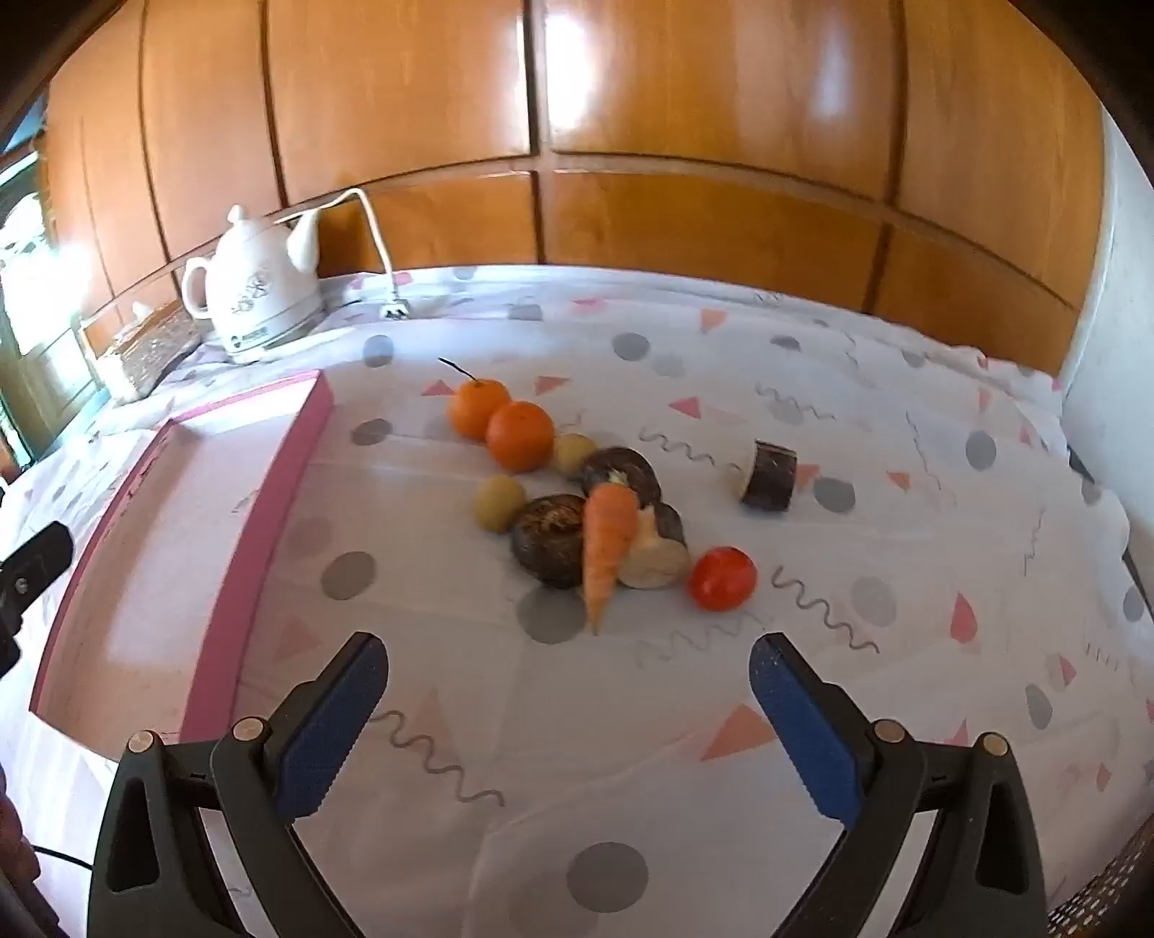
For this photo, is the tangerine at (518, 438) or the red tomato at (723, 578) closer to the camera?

The red tomato.

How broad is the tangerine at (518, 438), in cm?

3.8 cm.

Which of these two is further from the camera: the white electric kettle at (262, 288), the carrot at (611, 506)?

The white electric kettle.

